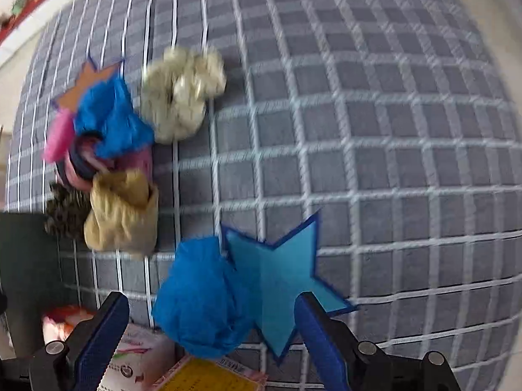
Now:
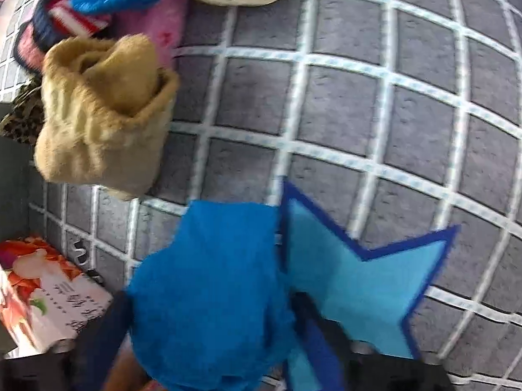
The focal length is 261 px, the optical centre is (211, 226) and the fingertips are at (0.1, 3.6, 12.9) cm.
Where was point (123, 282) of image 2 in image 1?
[147, 314]
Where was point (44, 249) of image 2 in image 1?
[84, 310]
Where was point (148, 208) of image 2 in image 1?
[155, 260]
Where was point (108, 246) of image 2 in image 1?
[133, 293]
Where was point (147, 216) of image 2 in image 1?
[155, 265]
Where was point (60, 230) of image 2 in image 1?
[94, 295]
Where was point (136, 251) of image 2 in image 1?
[152, 290]
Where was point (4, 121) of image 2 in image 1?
[49, 222]
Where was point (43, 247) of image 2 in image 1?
[83, 309]
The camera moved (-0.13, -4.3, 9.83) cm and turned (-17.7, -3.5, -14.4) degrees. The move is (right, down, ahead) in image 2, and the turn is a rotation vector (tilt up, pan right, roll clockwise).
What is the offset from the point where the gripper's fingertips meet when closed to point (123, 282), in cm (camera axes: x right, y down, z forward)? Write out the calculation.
Same point in image 1: (147, 314)
Lens distortion: small
Corrected for the turn = (147, 314) rotated by (17.7, 3.5, 14.4) degrees = (157, 215)
Disparity in y = 215 - 282 = -67 px
Pixels from centre = 215 - 226 = -11 px
Depth = (focal length * move down - pixels from centre * move ahead) / disparity = (261 * (-4.3) - (-11) * 9.83) / (-67) = (-1122.3 - (-108.13)) / (-67) = -1014.17 / (-67) = 15.1 cm
Right of the camera ~ -5.4 cm
Down from the camera ~ 3.4 cm
Offset = (right, down, depth) - fingertips = (-5.4, 3.4, 15.1) - (0.1, 3.6, 12.9) = (-5.5, -0.2, 2.2) cm
Would closing now pinch that exact spot? no
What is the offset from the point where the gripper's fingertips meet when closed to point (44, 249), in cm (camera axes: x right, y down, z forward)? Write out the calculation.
Same point in image 1: (84, 310)
Lens distortion: large, but it mostly cancels out here
Corrected for the turn = (84, 310) rotated by (17.7, 3.5, 14.4) degrees = (101, 196)
Disparity in x = 101 - 44 = 57 px
Pixels from centre = 101 - 211 = -110 px
Depth = (focal length * move right - pixels from centre * move ahead) / disparity = (261 * (-0.13) - (-110) * 9.83) / 57 = (-33.93 - (-1081.3)) / 57 = 1047.37 / 57 = 18.4 cm
Right of the camera ~ -13.8 cm
Down from the camera ~ 2.0 cm
Offset = (right, down, depth) - fingertips = (-13.8, 2.0, 18.4) - (0.1, 3.6, 12.9) = (-13.9, -1.6, 5.5) cm
Would closing now pinch that exact spot? no
